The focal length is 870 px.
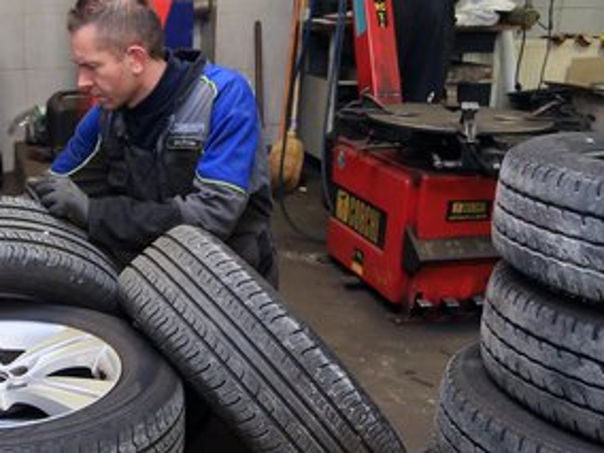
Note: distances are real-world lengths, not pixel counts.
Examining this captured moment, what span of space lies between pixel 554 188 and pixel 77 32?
1.27m

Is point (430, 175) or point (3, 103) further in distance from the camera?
point (3, 103)

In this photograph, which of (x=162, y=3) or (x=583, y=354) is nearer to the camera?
(x=583, y=354)

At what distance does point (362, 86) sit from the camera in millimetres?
4229

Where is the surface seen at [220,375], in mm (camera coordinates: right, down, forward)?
(-157, 285, 1651)

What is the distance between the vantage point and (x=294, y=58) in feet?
17.5

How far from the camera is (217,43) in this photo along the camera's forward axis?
17.6ft

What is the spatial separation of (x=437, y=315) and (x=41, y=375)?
210 cm

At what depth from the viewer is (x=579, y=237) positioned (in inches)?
60.8

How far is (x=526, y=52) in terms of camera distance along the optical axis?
6.00m

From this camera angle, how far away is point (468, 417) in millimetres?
1695

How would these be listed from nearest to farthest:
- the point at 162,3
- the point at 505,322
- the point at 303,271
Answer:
the point at 505,322 < the point at 303,271 < the point at 162,3

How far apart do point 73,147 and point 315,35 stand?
3.21m

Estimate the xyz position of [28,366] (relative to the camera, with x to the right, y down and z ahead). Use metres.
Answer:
(-0.57, 0.29, 1.74)

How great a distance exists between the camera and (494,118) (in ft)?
11.9

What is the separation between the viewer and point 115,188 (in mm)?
2543

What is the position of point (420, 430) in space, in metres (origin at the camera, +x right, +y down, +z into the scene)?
(0.34, 0.60, 2.61)

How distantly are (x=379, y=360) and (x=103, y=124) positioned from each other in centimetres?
129

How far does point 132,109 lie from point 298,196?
310 cm

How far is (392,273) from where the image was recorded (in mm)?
3509

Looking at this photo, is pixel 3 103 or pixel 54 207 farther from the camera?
pixel 3 103

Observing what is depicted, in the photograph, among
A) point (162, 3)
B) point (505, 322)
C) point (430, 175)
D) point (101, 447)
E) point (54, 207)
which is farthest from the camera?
point (162, 3)

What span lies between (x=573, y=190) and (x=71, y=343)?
1.02 metres
